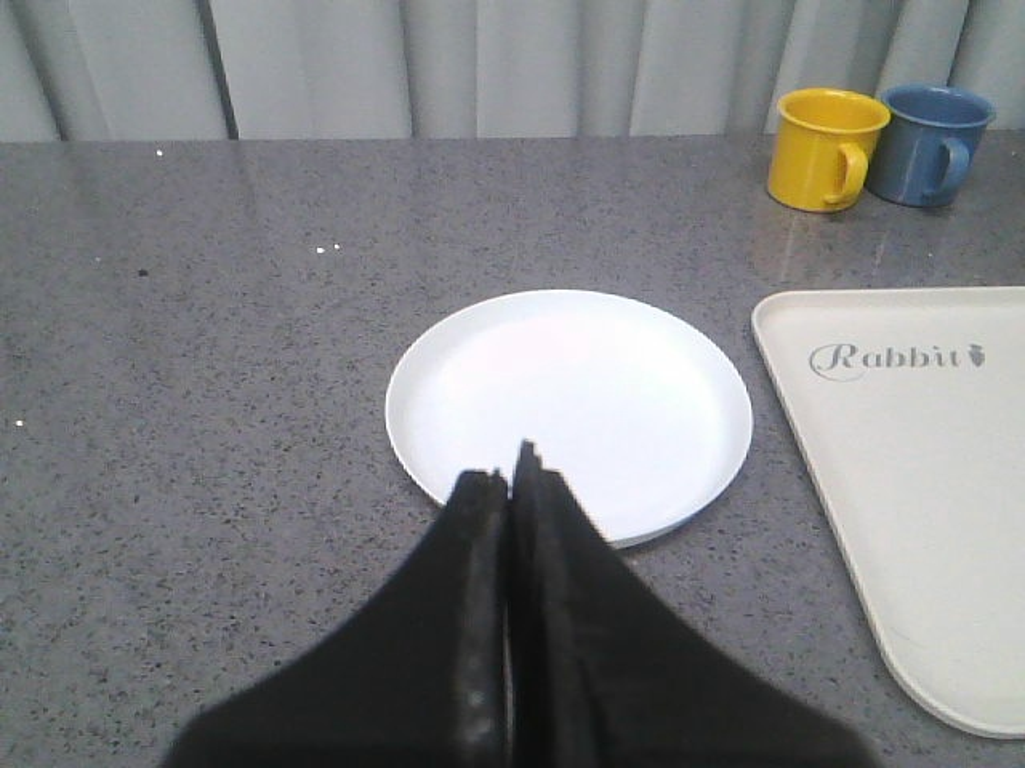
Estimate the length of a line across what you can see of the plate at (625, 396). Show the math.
True size ≈ 18.3 cm
Opposite edges: (398, 366), (744, 452)
Apparent size = √((744 - 398)² + (452 - 366)²) = 357 px
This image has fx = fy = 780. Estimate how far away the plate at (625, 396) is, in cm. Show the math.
Depth = focal length · true size / apparent size = 780 · 18.3 / 357 = 40.0 cm
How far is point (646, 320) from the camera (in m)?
0.460
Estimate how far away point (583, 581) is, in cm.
8.5
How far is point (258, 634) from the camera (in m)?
0.323
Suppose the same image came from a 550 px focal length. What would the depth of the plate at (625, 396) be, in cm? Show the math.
Depth = focal length · true size / apparent size = 550 · 18.3 / 357 = 28.2 cm
